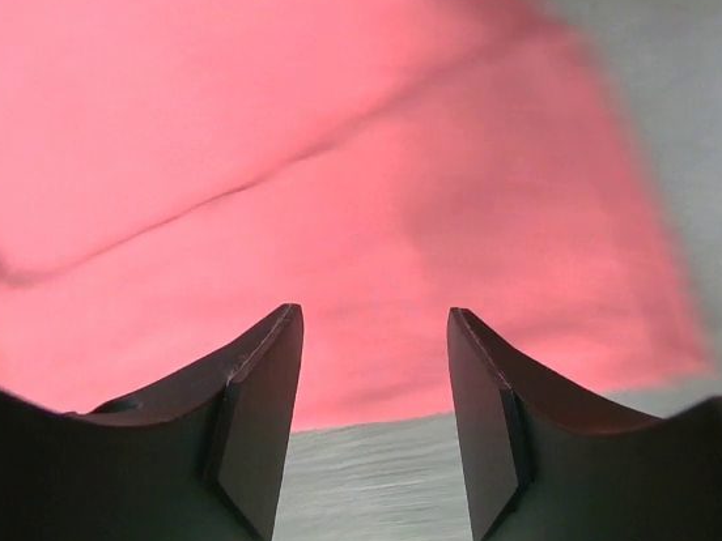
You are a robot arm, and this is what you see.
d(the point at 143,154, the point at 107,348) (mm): 139
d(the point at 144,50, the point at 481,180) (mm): 186
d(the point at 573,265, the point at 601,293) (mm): 15
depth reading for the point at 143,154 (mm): 282
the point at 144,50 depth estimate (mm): 261
